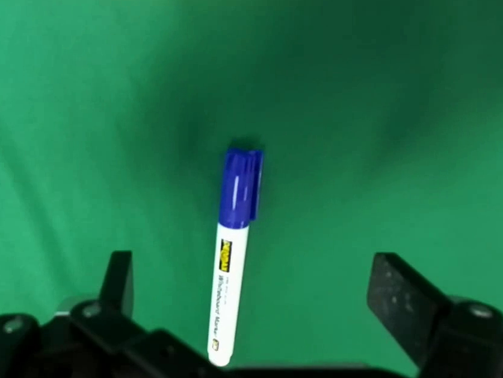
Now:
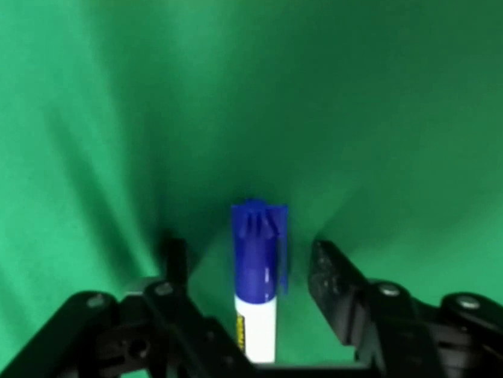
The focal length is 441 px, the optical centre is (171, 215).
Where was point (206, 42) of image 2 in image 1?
[202, 37]
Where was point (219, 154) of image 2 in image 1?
[210, 120]
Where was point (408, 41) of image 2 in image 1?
[345, 41]
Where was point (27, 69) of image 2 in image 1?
[75, 54]
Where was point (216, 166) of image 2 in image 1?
[208, 129]
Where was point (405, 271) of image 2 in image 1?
[350, 217]
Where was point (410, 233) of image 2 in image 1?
[353, 186]
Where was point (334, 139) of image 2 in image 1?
[294, 111]
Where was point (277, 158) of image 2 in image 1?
[252, 125]
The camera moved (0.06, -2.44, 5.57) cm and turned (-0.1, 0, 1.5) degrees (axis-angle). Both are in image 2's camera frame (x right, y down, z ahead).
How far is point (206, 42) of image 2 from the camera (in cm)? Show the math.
Same point in image 1: (202, 37)
Lens distortion: small
With the camera's turn undone = (202, 37) rotated by (0.1, 0, -1.5) degrees = (197, 35)
Disparity in x = 197 - 206 = -9 px, too small to triangulate
Depth by eye ≈ 13.4 cm
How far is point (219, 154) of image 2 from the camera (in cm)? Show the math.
Same point in image 1: (210, 120)
Lens distortion: small
With the camera's turn undone = (210, 120) rotated by (0.1, 0, -1.5) degrees = (208, 118)
Disparity in y = 118 - 154 = -36 px
Pixels from centre = 118 - 215 = -97 px
Depth = (focal length × move down - pixels from centre × move ahead) / disparity = (441 × (-2.44) - (-97) × 5.57) / (-36) = (-1076.04 - (-540.29)) / (-36) = -535.75 / (-36) = 14.9 cm
